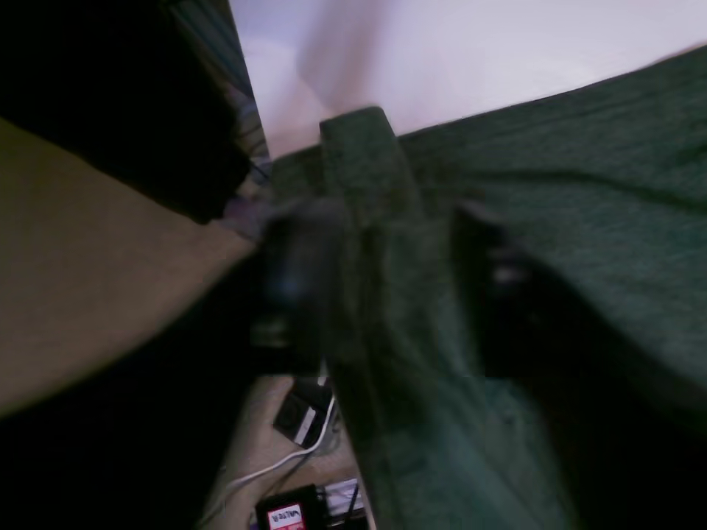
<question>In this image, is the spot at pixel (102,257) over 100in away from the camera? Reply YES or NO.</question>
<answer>NO</answer>
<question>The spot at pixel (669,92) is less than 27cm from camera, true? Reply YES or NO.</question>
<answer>YES</answer>
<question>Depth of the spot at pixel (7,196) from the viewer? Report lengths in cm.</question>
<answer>About 144cm</answer>
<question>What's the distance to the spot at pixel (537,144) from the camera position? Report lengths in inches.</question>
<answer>About 8in</answer>
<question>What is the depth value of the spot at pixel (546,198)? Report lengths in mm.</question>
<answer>About 191mm</answer>
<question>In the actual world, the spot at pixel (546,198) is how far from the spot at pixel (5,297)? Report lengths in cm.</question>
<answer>About 167cm</answer>
